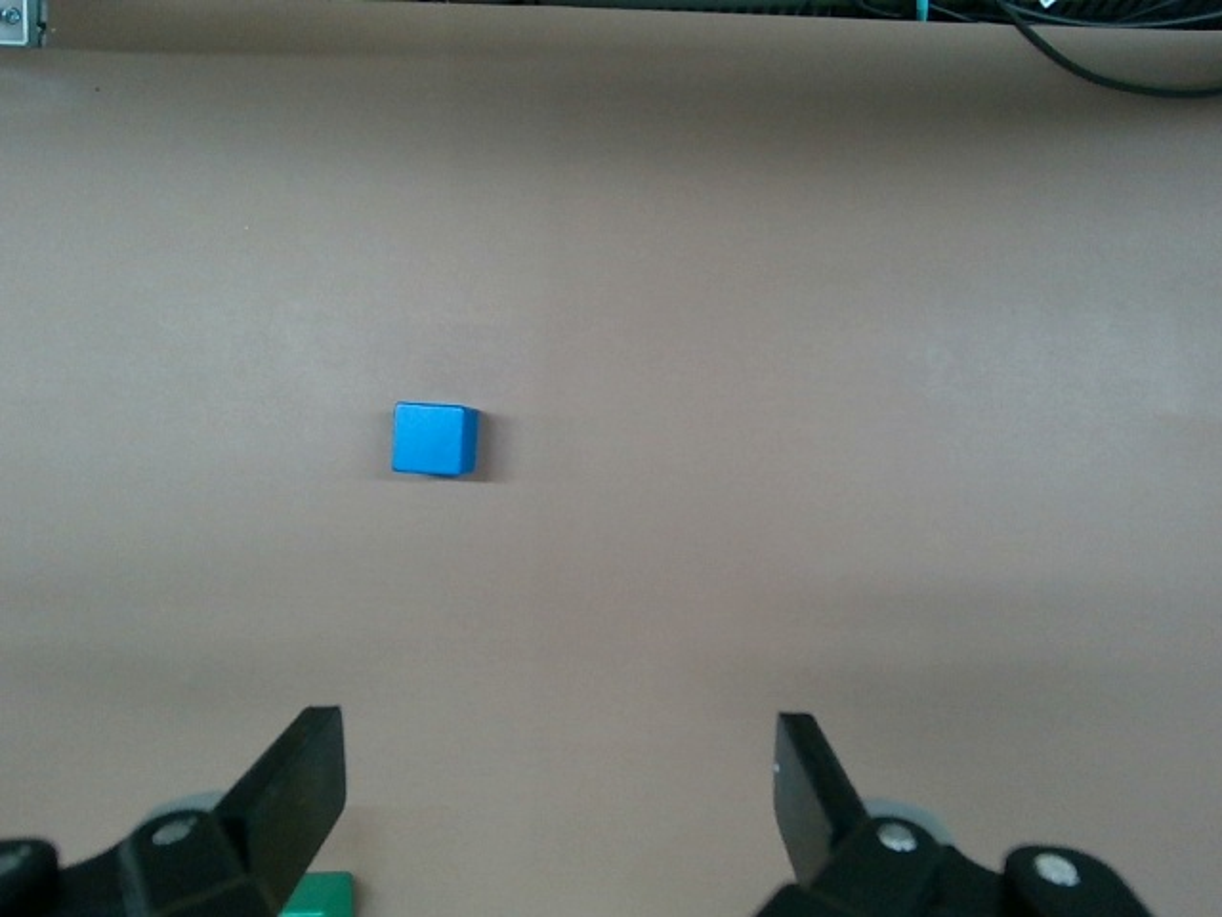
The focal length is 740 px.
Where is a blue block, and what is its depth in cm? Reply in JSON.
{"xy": [434, 434], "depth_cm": 51.7}
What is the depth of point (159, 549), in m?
0.574
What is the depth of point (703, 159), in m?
0.555
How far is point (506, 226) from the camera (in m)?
0.560
